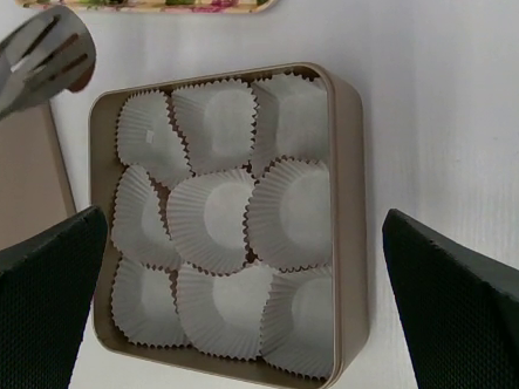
Q: A card covers exactly one half of the image, left or right. Which half must it be if the part of the tan box at (345, 102) is showing?
[A] right [B] left
A: [B] left
Q: If the tan box at (345, 102) were pushed a little toward the right edge of the frame, would it get farther from the centre?
[A] no [B] yes
A: [B] yes
